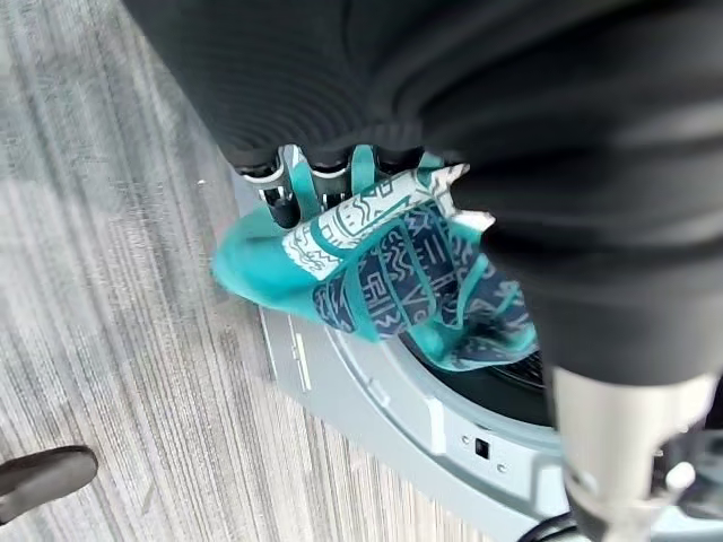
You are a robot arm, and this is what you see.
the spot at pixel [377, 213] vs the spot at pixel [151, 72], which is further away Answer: the spot at pixel [151, 72]
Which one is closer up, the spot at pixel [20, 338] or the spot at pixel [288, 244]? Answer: the spot at pixel [288, 244]
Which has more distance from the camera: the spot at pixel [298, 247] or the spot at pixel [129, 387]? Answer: the spot at pixel [129, 387]
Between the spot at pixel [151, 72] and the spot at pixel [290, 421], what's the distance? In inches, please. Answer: about 24 inches
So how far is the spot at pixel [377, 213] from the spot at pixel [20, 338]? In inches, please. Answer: about 19 inches
